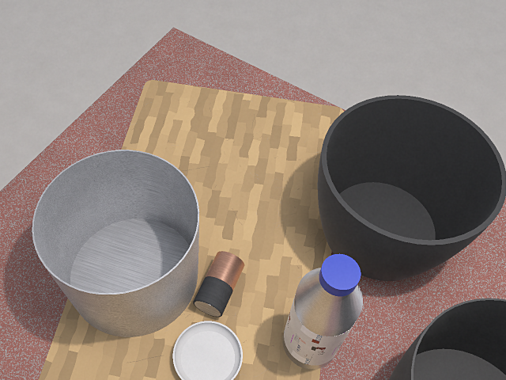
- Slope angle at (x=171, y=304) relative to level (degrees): 87
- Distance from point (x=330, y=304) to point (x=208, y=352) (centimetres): 17.4
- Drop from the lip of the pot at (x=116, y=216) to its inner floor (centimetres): 12.4
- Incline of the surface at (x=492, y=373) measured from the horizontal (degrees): 0
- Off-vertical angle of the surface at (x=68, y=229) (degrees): 2
